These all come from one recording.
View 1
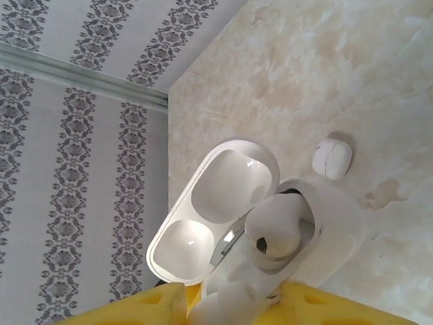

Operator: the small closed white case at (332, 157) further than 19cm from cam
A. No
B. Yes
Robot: B
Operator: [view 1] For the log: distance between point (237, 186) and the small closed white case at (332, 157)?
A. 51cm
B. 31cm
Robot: B
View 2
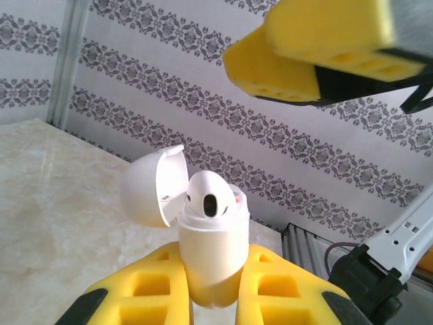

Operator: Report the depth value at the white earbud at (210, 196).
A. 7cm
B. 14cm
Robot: A
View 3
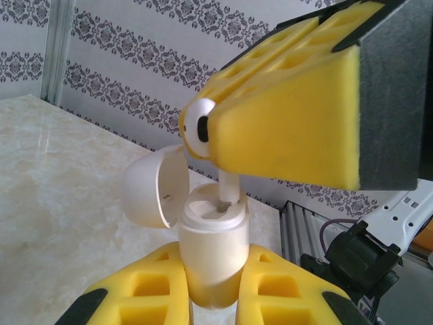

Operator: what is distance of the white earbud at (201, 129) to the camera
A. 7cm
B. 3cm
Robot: A
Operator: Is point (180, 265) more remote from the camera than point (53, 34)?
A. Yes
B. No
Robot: B
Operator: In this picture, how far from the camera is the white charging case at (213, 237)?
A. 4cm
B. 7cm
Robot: B
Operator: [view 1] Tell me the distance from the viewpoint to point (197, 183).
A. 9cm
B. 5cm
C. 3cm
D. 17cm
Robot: A
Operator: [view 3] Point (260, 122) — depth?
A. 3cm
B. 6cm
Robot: B
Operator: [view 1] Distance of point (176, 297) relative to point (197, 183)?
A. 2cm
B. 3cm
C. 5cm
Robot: B
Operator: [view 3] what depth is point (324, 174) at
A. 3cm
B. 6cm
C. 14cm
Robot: B
